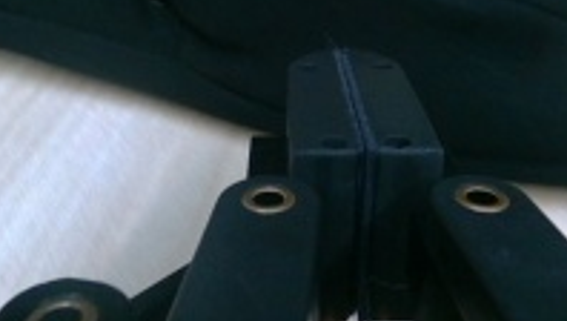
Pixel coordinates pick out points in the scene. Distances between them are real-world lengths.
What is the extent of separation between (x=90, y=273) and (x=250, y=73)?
0.175 feet

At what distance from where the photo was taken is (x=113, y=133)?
140 millimetres

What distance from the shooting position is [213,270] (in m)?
0.065

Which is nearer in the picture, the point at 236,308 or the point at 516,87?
the point at 236,308

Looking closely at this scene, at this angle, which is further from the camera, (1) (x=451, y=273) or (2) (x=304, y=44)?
(2) (x=304, y=44)

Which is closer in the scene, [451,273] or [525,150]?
[451,273]

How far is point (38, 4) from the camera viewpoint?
0.453ft

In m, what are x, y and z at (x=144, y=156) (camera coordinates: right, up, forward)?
(-0.031, 0.001, 0.139)

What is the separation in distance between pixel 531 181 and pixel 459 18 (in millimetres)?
40

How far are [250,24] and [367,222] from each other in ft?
0.218

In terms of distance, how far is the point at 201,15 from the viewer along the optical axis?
5.42 inches

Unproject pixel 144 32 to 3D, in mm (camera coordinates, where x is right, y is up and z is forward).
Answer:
(-31, 29, 139)

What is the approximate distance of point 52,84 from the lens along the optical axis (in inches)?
5.66

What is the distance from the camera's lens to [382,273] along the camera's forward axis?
3.48 inches

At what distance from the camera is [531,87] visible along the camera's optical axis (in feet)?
0.441

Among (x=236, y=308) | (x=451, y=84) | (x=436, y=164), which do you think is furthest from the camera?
(x=451, y=84)

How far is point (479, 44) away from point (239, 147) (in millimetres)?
58

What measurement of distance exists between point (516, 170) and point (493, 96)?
1.8 centimetres

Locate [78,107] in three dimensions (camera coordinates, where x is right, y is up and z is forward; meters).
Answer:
(-0.047, 0.012, 0.142)

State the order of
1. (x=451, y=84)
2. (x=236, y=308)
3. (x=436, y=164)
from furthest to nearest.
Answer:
(x=451, y=84) → (x=436, y=164) → (x=236, y=308)

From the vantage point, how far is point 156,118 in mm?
143

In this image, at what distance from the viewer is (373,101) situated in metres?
0.096

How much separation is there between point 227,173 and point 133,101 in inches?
1.11
